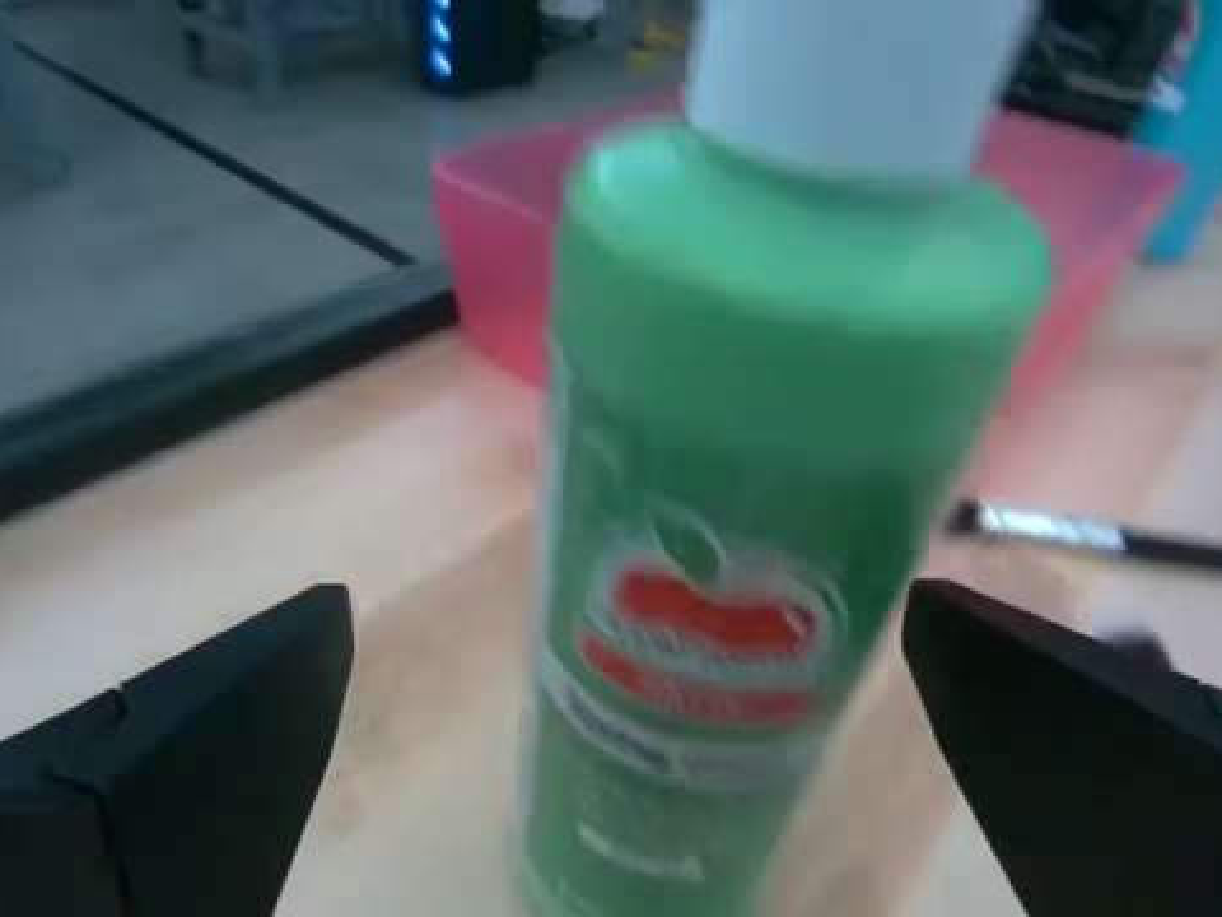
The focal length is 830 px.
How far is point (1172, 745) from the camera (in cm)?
6.6
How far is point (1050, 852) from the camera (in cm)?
8.0
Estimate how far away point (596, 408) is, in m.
0.09
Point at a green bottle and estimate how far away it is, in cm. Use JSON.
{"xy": [803, 271], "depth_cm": 7.1}
